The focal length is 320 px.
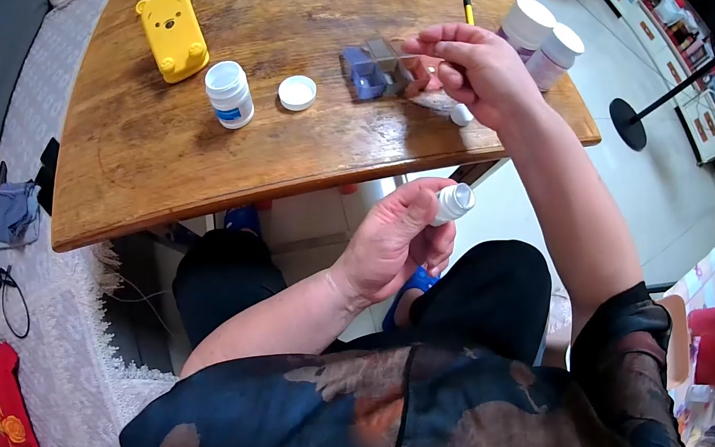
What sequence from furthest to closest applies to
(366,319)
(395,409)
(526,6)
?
(366,319), (526,6), (395,409)

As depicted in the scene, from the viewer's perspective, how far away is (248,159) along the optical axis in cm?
30.2

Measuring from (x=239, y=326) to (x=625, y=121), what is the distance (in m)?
2.226

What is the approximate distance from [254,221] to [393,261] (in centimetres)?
66.0

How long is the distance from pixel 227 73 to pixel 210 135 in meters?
0.076

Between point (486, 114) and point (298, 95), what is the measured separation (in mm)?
190

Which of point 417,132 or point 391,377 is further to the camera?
point 417,132

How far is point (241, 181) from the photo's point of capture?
0.975ft

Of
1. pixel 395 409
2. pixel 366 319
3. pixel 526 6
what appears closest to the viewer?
pixel 395 409

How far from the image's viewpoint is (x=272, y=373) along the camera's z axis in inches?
9.13

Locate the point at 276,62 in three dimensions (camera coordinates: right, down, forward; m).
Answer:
(-0.097, -0.188, 0.336)

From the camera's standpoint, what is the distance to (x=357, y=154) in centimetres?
31.5

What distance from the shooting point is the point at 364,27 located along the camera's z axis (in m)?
0.368

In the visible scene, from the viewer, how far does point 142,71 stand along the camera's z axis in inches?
12.30

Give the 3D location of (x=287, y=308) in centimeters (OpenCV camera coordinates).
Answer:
(-6.8, 8.2, 29.9)

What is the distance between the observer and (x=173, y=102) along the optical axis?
0.310 meters

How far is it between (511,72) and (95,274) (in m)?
0.770

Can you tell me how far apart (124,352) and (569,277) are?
2.578 feet

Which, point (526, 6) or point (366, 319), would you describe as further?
point (366, 319)

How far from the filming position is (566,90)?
1.275 ft

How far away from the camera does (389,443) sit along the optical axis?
0.207 metres

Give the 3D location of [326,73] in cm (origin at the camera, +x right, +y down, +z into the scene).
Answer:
(-3.7, -17.1, 33.8)
